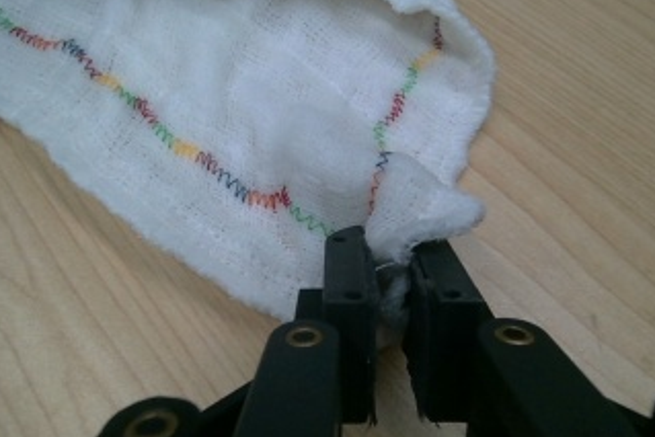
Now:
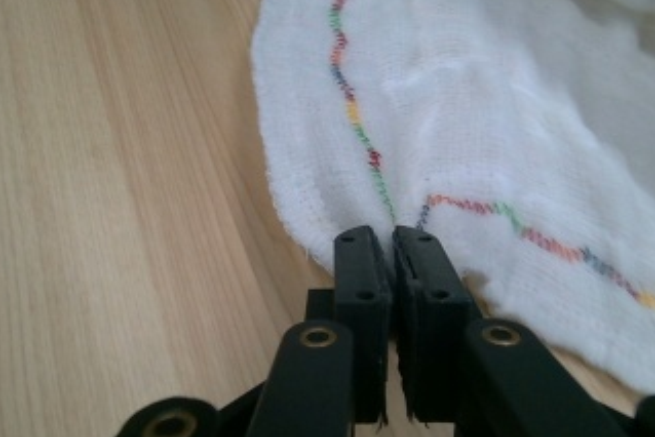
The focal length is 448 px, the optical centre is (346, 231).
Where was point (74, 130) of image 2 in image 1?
out of view
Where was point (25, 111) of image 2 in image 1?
out of view
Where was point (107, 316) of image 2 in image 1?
out of view
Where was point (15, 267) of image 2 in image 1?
out of view
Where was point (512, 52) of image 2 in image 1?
out of view
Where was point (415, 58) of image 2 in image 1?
out of view
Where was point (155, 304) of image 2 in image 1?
out of view
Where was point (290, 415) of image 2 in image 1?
on the gripper
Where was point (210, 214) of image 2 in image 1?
out of view
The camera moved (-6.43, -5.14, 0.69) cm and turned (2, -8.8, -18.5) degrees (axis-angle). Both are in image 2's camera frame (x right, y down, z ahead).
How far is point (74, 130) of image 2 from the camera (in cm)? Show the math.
Match in image 1: out of view, so can't triangulate
Depth: about 14.4 cm
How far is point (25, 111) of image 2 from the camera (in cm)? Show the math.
Match in image 1: out of view, so can't triangulate
Depth: about 14.5 cm
